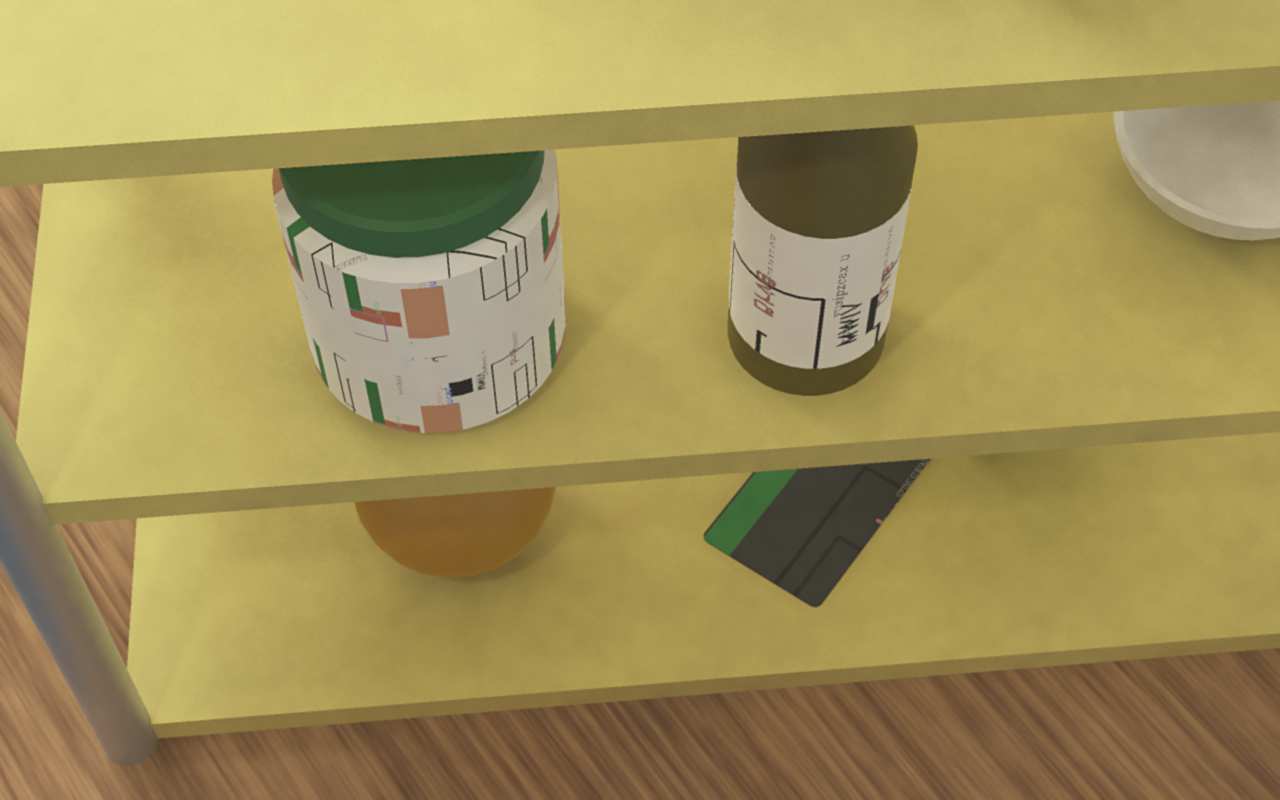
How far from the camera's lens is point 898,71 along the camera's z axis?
1.567 ft

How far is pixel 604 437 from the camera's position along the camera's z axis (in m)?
0.605

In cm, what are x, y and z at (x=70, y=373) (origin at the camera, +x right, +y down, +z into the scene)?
(-17.9, -0.8, 61.9)

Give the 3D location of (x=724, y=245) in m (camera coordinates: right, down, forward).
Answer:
(0.028, -0.051, 0.647)

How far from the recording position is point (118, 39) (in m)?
0.484

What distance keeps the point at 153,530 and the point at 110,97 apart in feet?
1.066

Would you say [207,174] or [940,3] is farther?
[207,174]

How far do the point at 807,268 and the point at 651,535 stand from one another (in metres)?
0.228

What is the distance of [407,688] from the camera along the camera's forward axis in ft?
2.393

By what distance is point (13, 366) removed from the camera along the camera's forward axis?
82.7 centimetres

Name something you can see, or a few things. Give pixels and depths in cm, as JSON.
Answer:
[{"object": "bottle", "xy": [817, 253], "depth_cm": 55.4}, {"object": "jar", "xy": [428, 282], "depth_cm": 53.8}]

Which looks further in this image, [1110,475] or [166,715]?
[1110,475]

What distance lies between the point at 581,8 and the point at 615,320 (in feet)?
0.517

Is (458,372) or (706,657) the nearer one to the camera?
(458,372)

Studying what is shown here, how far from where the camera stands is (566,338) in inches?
24.64

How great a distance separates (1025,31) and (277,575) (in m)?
0.392

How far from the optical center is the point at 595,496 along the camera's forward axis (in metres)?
0.776

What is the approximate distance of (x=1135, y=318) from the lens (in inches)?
24.79
